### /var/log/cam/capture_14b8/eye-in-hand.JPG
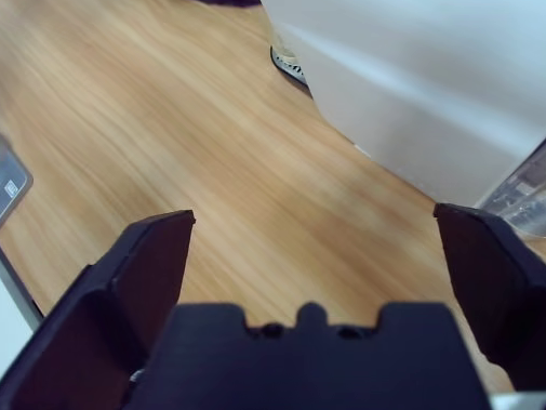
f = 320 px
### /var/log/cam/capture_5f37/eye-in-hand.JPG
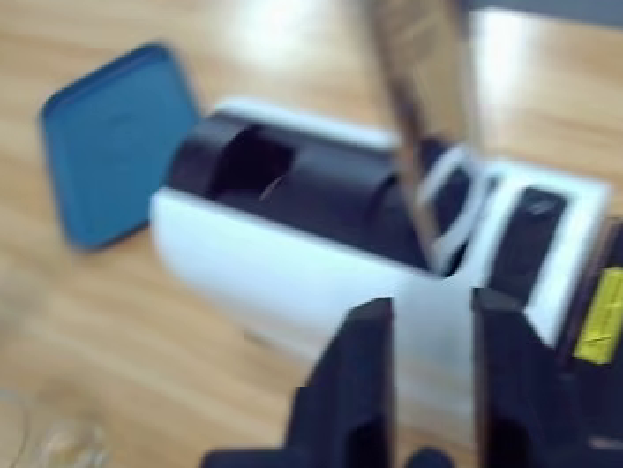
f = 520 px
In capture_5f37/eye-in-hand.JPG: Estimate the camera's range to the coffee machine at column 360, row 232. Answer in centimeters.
21.1
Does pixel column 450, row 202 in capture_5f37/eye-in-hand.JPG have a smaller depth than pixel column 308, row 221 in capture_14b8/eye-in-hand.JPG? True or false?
true
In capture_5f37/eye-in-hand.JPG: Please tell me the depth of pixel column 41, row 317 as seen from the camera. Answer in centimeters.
55.6
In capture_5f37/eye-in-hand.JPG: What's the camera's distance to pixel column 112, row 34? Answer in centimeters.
75.5
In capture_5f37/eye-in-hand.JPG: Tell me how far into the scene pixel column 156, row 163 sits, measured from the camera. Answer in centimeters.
61.2
